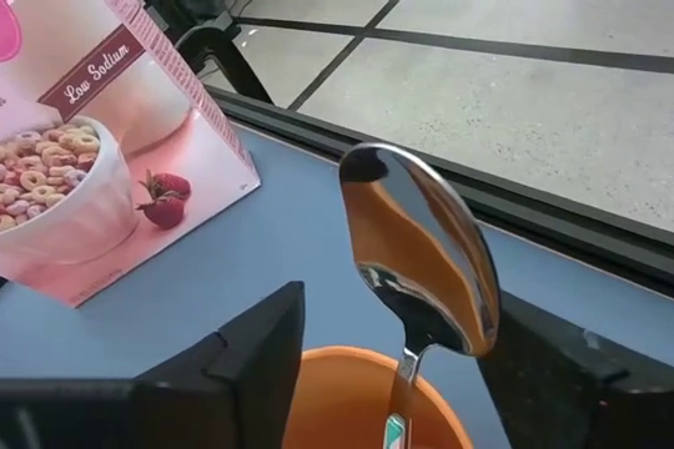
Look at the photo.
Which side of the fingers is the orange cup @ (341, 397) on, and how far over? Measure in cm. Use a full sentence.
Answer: The lateral move that lines the hand up with the orange cup @ (341, 397) is 1.2 centimetres to the left.
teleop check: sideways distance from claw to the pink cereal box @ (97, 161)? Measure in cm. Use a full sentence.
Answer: The lateral move that lines the hand up with the pink cereal box @ (97, 161) is 17.0 centimetres to the left.
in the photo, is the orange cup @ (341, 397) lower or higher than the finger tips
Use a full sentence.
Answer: The orange cup @ (341, 397) is lower in the photo.
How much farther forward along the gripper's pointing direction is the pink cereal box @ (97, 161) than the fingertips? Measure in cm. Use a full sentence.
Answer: Only counting the approach direction, the pink cereal box @ (97, 161) is forward of the fingertip plane by 15.9 centimetres.
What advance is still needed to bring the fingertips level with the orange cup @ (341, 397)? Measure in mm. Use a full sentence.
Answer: The forward offset of the orange cup @ (341, 397) from the gripper's fingertips along the gripper's axis is 7 millimetres.
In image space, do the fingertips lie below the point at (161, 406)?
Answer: No.
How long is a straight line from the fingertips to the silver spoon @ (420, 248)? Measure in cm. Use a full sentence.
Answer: The silver spoon @ (420, 248) lies roughly 3.7 centimetres from the fingertips.
